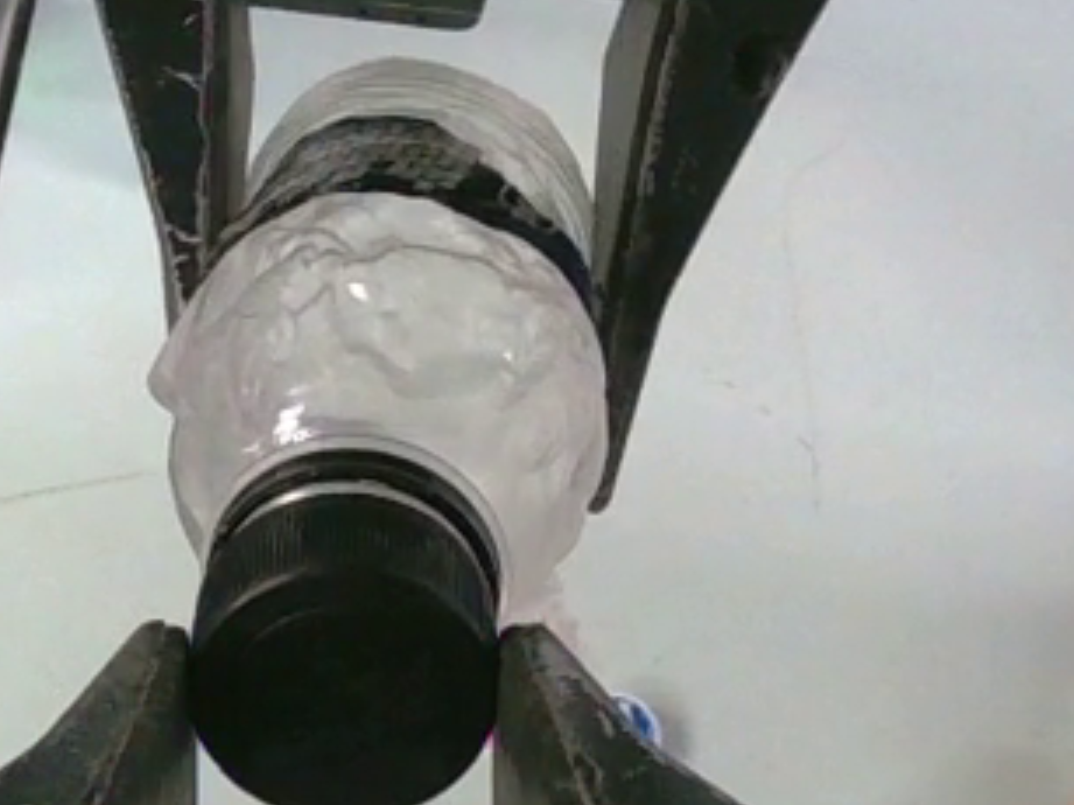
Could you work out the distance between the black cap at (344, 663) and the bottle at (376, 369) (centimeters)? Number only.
4.4

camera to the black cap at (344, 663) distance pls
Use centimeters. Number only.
13.7

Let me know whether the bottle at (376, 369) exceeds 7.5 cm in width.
no

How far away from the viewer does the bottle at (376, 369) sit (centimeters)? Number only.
17.0

